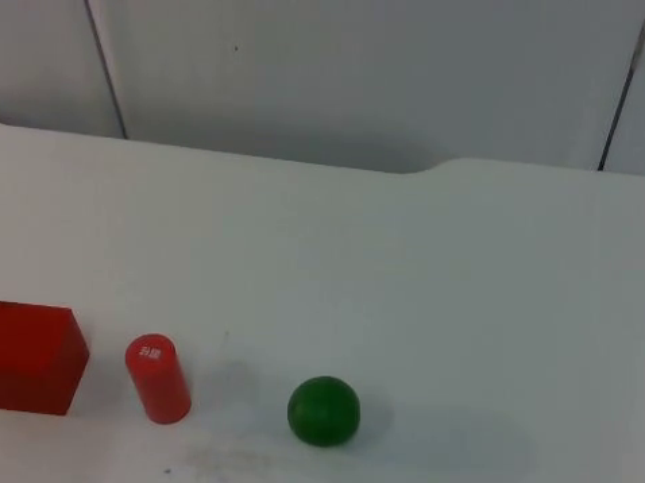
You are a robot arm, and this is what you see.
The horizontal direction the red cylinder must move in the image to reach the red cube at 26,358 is left.
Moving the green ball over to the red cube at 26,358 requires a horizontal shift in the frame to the left.
